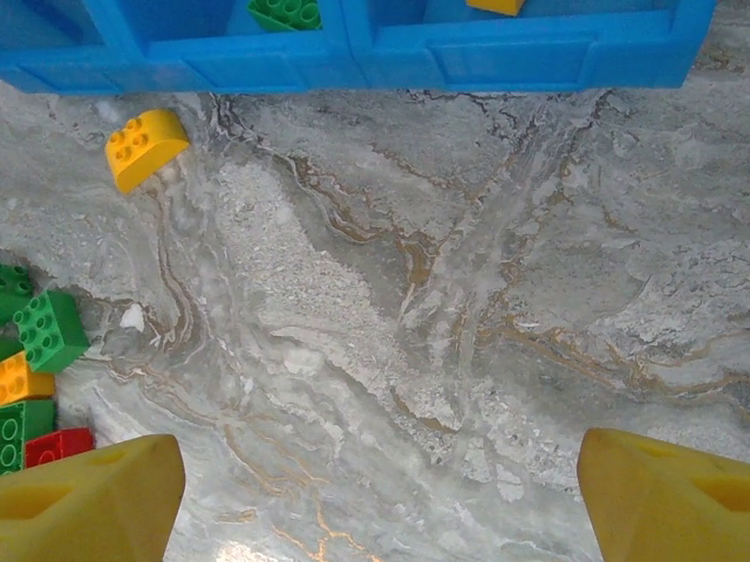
the yellow lego near (x=152, y=137) length: 5.9 centimeters
length of the green brick near (x=53, y=338): 5.4 centimeters
object width the yellow lego near (x=152, y=137): 3.6 centimeters
the green brick near (x=53, y=338) vs the bright blue three-compartment plastic bin near (x=618, y=46) farther: the green brick
Euclidean the green brick near (x=53, y=338)–the yellow lego near (x=152, y=137): 15.0 centimeters
